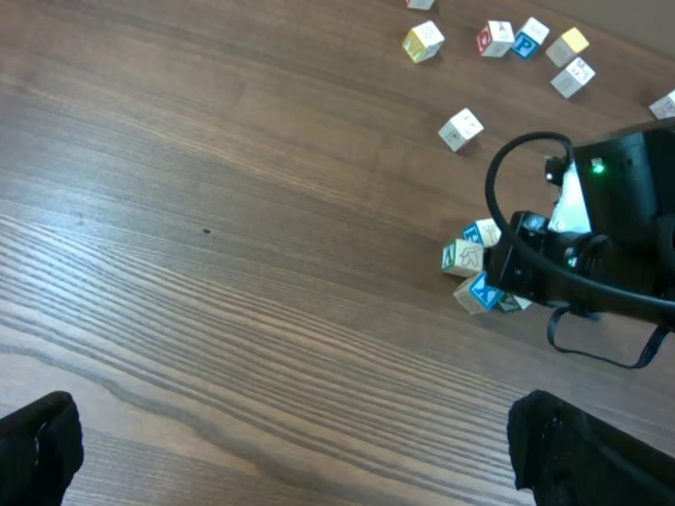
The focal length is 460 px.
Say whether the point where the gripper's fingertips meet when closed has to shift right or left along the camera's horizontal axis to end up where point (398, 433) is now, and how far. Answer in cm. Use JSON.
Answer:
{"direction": "right", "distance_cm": 6.4}

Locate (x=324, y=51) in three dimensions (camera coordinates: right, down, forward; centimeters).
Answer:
(-1.6, -23.3, 52.7)

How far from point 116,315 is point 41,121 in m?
0.208

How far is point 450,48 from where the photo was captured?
22.66 inches

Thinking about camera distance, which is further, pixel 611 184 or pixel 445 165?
pixel 445 165

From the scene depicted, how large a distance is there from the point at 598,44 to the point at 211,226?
57.8 centimetres

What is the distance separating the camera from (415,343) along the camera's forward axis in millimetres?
458

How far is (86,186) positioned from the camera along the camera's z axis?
0.417 metres

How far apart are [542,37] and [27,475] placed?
0.663 metres

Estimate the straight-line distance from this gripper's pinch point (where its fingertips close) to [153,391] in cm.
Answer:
33.9

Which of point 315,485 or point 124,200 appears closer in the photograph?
point 315,485

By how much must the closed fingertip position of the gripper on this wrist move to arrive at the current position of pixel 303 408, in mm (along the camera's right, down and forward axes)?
(-24, 107, 319)

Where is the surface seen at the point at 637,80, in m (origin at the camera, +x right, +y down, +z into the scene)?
(0.402, -0.232, 0.640)

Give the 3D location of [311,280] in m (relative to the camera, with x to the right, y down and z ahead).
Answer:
(-0.026, 0.027, 0.449)

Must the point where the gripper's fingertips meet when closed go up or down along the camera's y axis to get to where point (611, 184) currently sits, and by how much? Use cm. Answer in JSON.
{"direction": "up", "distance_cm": 7.5}

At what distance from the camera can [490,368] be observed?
470 mm

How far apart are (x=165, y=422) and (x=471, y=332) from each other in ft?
1.006

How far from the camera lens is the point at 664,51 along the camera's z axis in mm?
669

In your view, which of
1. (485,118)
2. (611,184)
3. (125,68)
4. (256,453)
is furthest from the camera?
(485,118)

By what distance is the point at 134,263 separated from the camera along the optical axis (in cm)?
41.0

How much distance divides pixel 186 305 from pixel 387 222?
221mm

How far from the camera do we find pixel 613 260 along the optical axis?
307 mm

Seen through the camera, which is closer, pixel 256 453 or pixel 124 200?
pixel 256 453

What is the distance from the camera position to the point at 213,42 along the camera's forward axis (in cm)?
49.4

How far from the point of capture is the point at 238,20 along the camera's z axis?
0.511 m

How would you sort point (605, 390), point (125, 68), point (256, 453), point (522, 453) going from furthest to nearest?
point (605, 390) → point (125, 68) → point (256, 453) → point (522, 453)
